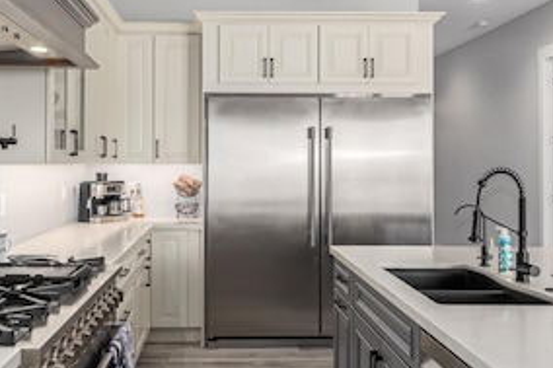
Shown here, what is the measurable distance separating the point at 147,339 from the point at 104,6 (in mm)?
2359

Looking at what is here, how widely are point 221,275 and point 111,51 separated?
180 cm

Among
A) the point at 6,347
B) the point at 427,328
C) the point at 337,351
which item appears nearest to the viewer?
the point at 6,347

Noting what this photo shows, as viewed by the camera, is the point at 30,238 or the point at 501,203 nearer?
the point at 30,238

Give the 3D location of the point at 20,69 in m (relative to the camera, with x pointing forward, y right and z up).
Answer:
(2.61, -1.15, 0.52)

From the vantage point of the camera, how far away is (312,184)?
14.3 feet

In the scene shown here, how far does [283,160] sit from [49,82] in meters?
2.02

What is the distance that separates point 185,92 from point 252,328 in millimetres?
1836

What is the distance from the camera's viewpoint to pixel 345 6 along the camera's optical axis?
5.02 meters

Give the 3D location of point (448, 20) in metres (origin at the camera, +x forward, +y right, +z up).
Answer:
(6.46, 1.80, 1.74)

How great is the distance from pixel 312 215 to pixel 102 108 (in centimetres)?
165

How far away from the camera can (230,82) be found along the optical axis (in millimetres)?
4316

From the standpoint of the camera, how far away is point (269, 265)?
173 inches

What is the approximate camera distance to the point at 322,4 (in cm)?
503

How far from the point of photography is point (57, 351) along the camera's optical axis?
65.8 inches

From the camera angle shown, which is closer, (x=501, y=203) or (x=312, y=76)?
(x=312, y=76)

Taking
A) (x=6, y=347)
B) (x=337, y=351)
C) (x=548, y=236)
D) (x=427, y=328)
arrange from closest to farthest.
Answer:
1. (x=6, y=347)
2. (x=427, y=328)
3. (x=337, y=351)
4. (x=548, y=236)

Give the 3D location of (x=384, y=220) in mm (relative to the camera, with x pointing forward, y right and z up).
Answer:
(4465, 770, -261)

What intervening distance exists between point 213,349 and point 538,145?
365 cm

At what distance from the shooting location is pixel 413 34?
4.45 meters

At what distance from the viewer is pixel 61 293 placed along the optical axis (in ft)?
6.30

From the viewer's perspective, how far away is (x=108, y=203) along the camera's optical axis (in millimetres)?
4471

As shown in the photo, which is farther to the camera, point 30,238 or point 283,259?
point 283,259
